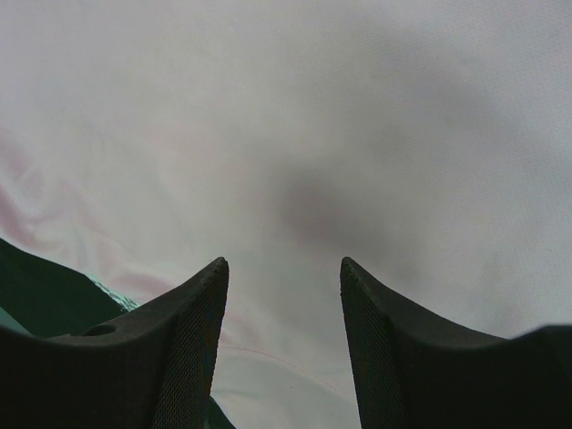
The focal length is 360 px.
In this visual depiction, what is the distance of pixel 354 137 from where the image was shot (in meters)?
0.166

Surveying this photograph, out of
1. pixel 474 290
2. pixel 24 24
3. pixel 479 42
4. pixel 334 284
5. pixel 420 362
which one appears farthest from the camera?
pixel 24 24

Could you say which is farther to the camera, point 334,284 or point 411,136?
point 334,284

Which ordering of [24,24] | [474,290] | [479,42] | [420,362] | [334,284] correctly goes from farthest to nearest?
1. [24,24]
2. [334,284]
3. [474,290]
4. [479,42]
5. [420,362]

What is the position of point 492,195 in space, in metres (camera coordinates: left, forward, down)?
(-0.088, 0.152, -0.008)

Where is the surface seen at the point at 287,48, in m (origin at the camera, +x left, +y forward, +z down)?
(-0.001, 0.164, -0.076)

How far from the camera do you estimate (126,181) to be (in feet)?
0.745

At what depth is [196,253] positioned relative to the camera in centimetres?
22.5

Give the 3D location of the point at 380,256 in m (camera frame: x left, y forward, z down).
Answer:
(-0.048, 0.180, 0.021)

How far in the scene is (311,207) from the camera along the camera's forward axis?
0.609 feet

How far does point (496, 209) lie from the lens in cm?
15.3

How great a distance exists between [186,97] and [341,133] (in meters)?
0.086

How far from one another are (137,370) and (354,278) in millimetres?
75

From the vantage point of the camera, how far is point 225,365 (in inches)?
9.77

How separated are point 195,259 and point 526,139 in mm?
184

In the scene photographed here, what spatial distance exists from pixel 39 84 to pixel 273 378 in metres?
0.244

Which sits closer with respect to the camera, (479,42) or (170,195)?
(479,42)

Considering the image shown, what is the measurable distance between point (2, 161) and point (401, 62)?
291 mm

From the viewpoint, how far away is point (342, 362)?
0.211 m

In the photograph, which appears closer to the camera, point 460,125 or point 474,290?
point 460,125

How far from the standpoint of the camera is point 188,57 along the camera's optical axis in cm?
18.4

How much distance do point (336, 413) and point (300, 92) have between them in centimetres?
19.6

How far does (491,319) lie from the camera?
0.556 feet
